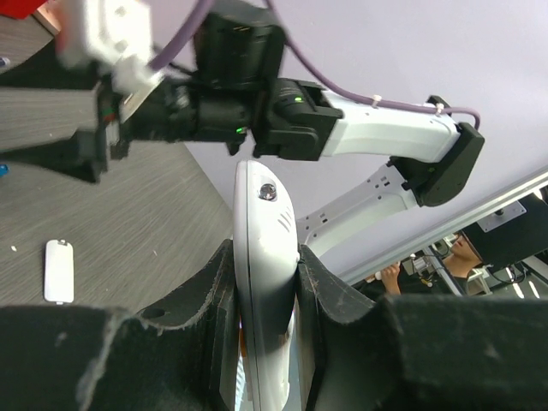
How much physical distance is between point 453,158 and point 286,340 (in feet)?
1.245

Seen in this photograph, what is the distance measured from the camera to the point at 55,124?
1.373ft

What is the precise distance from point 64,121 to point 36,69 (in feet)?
0.628

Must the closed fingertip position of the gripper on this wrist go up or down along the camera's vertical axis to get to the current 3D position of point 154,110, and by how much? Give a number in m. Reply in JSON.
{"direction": "up", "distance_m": 0.096}

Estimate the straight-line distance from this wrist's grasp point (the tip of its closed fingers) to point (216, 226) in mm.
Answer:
546

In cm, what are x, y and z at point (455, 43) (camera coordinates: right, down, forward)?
(39.0, -35.4, 71.7)

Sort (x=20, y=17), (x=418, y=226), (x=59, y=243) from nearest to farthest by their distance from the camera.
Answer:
(x=59, y=243), (x=20, y=17), (x=418, y=226)

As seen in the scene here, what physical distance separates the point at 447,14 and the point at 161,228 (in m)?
0.716

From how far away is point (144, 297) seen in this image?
0.397 m

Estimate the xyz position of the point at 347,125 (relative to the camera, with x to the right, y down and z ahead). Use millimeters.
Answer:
(73, -83, 338)

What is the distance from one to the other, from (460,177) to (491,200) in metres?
0.466

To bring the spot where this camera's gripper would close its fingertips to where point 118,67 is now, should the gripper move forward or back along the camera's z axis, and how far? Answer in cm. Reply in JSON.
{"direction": "forward", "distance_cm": 4.1}

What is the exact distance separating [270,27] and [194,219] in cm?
42.2

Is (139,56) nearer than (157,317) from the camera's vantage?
No

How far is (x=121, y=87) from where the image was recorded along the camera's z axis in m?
0.200

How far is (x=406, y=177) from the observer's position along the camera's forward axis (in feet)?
1.509

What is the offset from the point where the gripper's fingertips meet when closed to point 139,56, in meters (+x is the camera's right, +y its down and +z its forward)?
(-0.078, -0.109, 0.051)

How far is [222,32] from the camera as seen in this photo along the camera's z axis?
243 millimetres

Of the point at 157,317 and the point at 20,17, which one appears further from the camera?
the point at 20,17

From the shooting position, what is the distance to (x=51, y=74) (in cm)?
27.3

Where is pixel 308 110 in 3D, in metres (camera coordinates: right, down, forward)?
(0.031, -0.090, 0.313)

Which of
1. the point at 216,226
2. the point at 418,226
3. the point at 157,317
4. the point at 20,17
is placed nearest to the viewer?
the point at 157,317

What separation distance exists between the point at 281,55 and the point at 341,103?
0.097m

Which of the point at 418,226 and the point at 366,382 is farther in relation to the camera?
the point at 418,226

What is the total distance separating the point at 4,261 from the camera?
276 millimetres

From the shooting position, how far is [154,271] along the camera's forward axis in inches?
17.28

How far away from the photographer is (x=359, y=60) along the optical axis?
2.412ft
